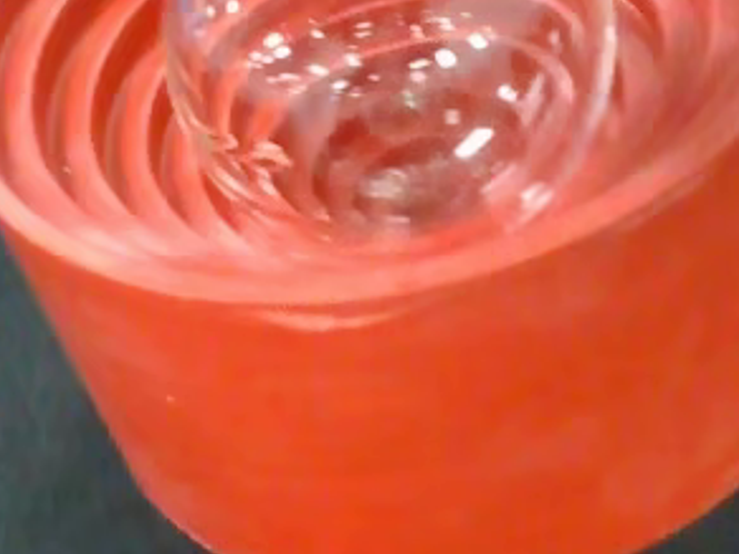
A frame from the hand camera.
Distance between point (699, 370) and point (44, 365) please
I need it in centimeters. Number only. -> 9.3
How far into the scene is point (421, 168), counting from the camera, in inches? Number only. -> 6.5
